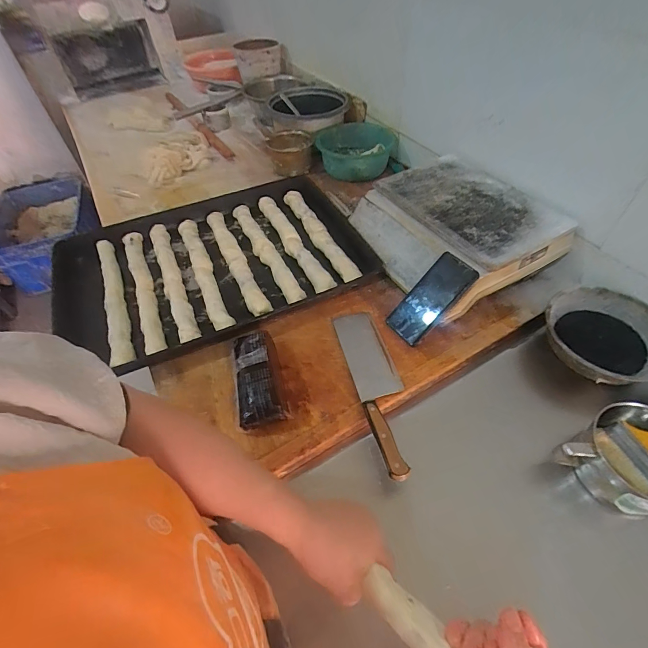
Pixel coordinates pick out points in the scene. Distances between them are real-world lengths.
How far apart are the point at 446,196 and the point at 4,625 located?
2.600 ft

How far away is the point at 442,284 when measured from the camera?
2.034 feet

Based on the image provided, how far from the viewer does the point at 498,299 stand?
70.0cm

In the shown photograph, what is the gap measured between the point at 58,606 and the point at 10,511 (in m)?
0.05

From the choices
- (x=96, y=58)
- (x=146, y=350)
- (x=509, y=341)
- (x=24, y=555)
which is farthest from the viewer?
(x=96, y=58)

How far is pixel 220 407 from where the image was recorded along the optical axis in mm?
584

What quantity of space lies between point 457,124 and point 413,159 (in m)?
0.15

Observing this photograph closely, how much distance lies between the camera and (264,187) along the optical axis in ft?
3.08

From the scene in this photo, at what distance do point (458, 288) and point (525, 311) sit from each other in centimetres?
16.6

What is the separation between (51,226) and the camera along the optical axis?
2185 mm

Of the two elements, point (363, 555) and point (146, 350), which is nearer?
point (363, 555)

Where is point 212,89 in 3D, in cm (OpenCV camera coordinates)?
(-47.9, -100.7, 157.2)

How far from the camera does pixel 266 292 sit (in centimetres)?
72.7

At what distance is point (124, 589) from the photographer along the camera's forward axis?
0.18 metres

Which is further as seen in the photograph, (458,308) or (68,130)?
(68,130)

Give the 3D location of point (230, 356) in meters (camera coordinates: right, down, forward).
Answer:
(-0.161, 0.056, 0.631)

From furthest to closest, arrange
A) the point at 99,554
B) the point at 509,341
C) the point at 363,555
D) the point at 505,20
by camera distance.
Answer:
the point at 505,20
the point at 509,341
the point at 363,555
the point at 99,554

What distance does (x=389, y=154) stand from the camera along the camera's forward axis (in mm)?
1021

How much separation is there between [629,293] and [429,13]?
81.2cm

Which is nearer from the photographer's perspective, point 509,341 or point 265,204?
point 509,341

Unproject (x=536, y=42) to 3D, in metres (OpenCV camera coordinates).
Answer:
(0.499, -0.663, 0.862)

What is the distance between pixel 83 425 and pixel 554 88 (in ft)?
4.00

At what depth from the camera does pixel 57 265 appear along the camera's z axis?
0.76 m
